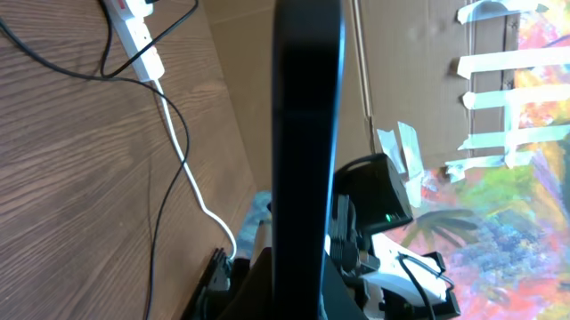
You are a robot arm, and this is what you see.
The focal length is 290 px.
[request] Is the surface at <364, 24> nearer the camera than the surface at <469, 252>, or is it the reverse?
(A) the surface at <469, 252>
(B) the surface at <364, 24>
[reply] B
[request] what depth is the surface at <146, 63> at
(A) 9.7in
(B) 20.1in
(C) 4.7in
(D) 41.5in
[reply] B
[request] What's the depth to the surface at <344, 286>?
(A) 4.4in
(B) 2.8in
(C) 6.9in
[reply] B
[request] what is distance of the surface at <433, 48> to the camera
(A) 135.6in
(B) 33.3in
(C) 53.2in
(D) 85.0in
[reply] B
